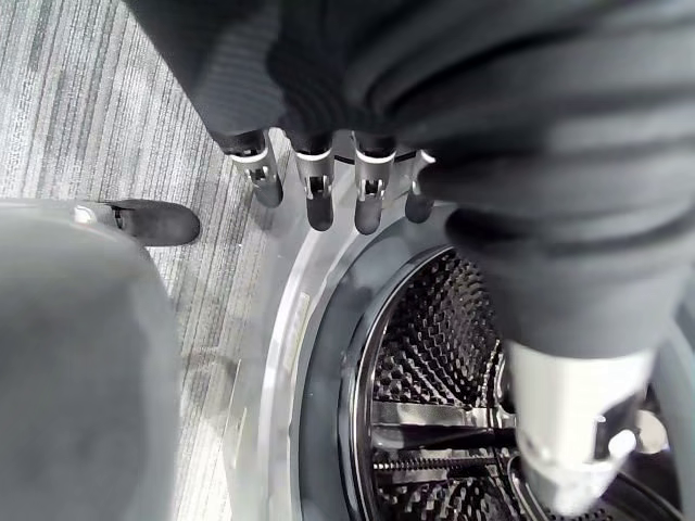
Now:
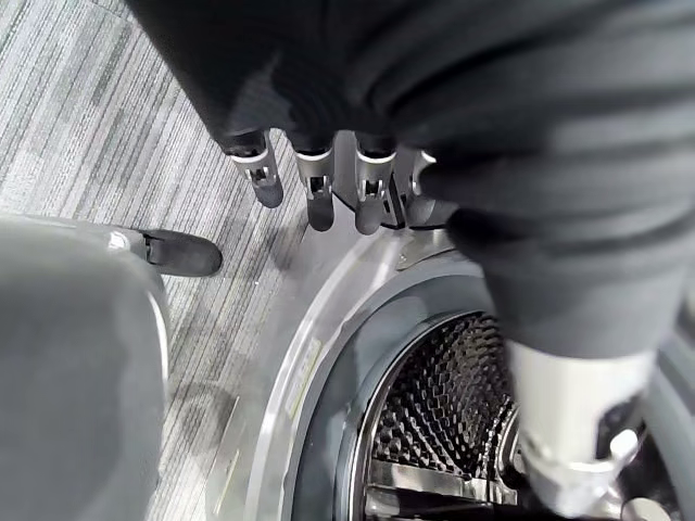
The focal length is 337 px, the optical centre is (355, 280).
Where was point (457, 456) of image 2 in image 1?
[457, 389]
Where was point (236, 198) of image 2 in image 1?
[203, 156]
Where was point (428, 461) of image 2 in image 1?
[429, 397]
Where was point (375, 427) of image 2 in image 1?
[373, 371]
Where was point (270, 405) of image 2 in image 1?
[269, 362]
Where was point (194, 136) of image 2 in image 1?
[147, 91]
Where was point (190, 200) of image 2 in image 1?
[155, 163]
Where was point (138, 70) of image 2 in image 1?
[73, 23]
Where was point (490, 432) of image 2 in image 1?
[487, 364]
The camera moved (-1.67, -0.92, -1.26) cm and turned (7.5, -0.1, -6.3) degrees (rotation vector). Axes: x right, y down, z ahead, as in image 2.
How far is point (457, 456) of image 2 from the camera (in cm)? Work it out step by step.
In image 1: (457, 389)
Lens distortion: small
Corrected for the turn = (457, 389) rotated by (-7.5, 0.1, 6.3) degrees = (448, 452)
Parallax in x = 448 - 457 = -9 px, too small to triangulate
Depth by eye ≈ 54.7 cm
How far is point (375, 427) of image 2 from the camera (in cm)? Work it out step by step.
In image 1: (373, 371)
Lens distortion: small
Corrected for the turn = (373, 371) rotated by (-7.5, 0.1, 6.3) degrees = (361, 422)
Parallax in x = 361 - 375 = -14 px
Pixels from centre = 361 - 355 = 6 px
Depth = (focal length · move right - pixels from centre · move ahead) / parallax = (337 · (-1.67) - 6 · (-1.26)) / (-14) = (-562.79 - (-7.56)) / (-14) = -555.23 / (-14) = 39.7 cm
